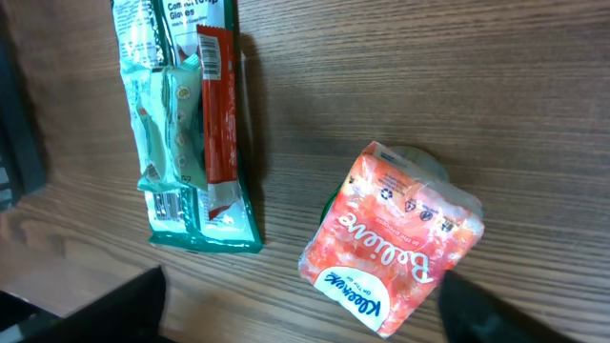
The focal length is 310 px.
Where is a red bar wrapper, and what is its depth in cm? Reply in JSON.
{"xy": [214, 37], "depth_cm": 23.4}
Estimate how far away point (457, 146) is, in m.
0.21
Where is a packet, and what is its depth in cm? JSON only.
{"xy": [401, 228], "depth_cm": 12.2}
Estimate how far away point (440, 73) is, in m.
0.20
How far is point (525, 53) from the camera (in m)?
0.18
